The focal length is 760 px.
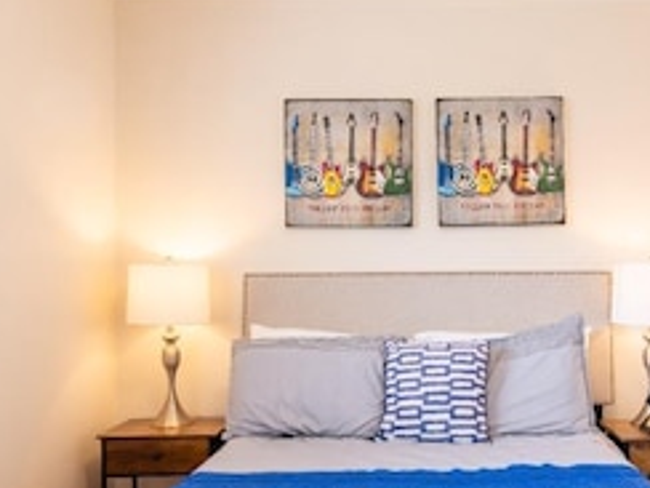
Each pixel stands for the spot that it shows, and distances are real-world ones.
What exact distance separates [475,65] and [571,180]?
0.70 meters

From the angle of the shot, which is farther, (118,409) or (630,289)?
(118,409)

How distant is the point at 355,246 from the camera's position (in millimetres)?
3575

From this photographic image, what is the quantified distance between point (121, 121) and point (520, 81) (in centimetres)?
188

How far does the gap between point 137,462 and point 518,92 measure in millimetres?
2328

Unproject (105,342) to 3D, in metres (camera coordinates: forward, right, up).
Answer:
(3.59, -0.97, -0.46)

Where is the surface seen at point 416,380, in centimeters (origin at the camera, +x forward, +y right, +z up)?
(290, 37, -53)

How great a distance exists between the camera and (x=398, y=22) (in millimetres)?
3586

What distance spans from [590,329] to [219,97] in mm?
2024

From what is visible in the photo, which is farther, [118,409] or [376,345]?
[118,409]

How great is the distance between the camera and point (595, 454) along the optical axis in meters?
2.48

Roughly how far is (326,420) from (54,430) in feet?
3.51

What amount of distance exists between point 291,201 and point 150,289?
753 millimetres

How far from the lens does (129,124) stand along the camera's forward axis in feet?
12.3

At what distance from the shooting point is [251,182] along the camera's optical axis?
144 inches

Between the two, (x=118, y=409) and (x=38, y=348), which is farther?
(x=118, y=409)

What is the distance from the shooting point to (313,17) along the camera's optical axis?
3640 mm

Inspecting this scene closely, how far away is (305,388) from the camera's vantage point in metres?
2.97

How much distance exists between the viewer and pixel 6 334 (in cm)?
278

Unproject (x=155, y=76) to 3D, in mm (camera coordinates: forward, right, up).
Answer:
(3739, -760, 773)

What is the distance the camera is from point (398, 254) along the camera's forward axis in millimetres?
3546
